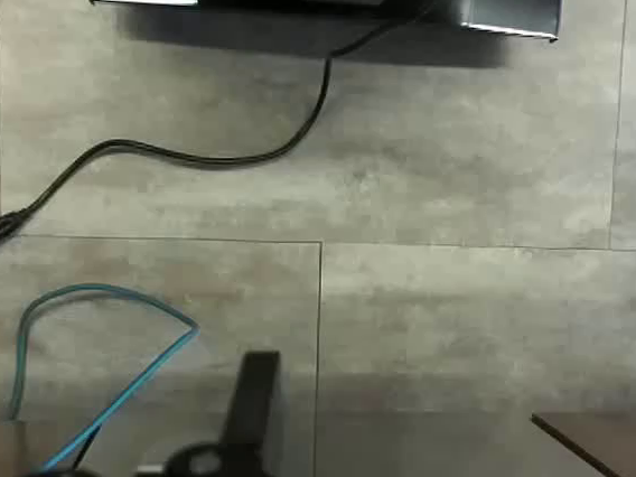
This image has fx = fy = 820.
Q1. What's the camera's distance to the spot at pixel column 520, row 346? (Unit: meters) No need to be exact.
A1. Depth: 1.30 m.

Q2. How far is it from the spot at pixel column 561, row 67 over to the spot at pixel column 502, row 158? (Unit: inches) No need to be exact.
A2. approx 7 in

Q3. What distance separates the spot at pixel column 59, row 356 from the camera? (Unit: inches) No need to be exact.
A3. Depth: 49 in.

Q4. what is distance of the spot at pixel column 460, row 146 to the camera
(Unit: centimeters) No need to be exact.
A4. The depth is 127 cm.

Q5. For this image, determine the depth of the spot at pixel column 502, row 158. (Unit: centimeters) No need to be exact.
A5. Approximately 128 cm.

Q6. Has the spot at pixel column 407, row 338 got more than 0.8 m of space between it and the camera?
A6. Yep

